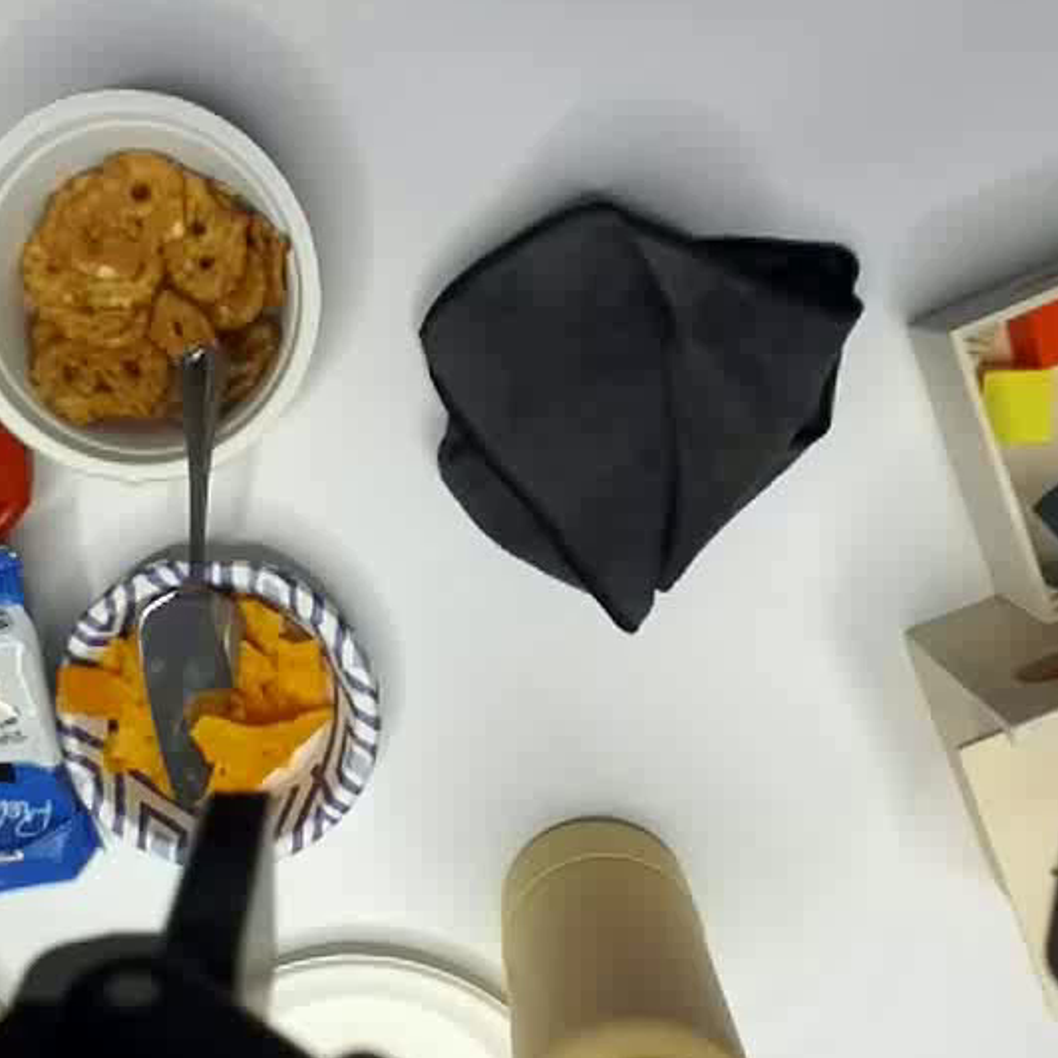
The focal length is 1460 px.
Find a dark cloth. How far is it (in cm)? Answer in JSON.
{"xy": [635, 347], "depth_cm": 61.7}
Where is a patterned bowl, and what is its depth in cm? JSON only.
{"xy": [140, 818], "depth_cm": 68.3}
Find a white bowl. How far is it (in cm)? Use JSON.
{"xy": [104, 122], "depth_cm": 58.5}
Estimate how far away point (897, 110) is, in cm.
61.3
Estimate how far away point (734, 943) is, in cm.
72.1
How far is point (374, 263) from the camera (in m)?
0.64
